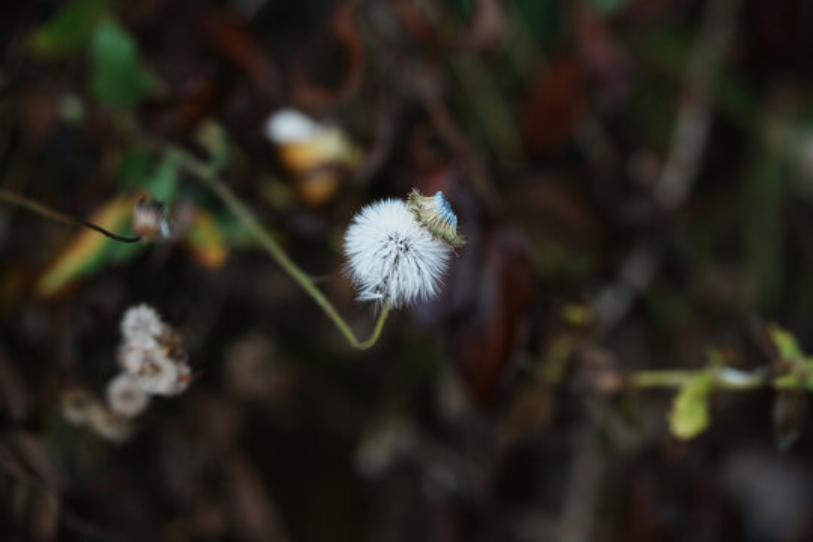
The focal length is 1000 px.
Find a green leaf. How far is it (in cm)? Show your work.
Position in the image: (92, 247)
Endpoints: (39, 294), (134, 204)
Apparent size = √((134 - 39)² + (294 - 204)²) = 131 px
True size ≈ 3.0 cm
Depth = focal length · true size / apparent size = 1000 · 3.0 / 131 = 22.9 cm
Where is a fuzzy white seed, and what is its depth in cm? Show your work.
Position in the image: (393, 255)
Endpoints: (359, 213), (429, 298)
Apparent size = √((429 - 359)² + (298 - 213)²) = 110 px
True size ≈ 1.9 cm
Depth = focal length · true size / apparent size = 1000 · 1.9 / 110 = 17.3 cm
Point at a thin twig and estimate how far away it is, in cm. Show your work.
Position in the image: (273, 244)
Endpoints: (167, 148), (372, 344)
Apparent size = √((372 - 167)² + (344 - 148)²) = 284 px
True size ≈ 6.1 cm
Depth = focal length · true size / apparent size = 1000 · 6.1 / 284 = 21.5 cm
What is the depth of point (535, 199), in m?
0.261
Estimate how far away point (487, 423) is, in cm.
28.2
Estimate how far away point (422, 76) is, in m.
0.269
